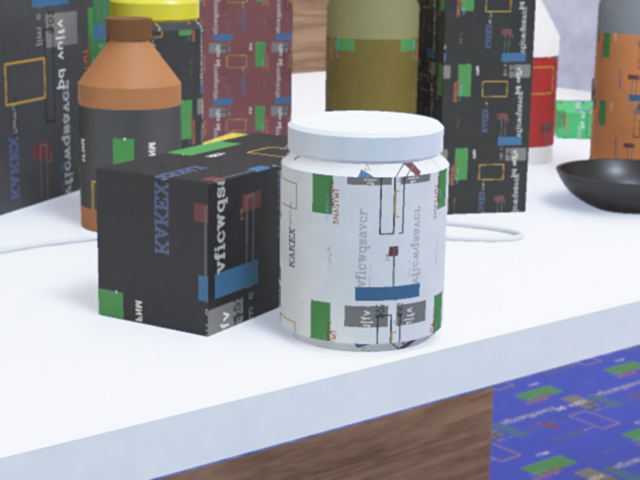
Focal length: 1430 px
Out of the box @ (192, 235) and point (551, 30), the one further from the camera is point (551, 30).
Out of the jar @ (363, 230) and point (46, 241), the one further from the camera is point (46, 241).
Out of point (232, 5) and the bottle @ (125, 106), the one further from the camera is point (232, 5).
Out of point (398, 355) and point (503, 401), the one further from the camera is point (503, 401).
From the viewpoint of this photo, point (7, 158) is 97.6 cm away.
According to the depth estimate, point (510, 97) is 99.3 cm from the camera.
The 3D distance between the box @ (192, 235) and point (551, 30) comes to 57.6 cm.
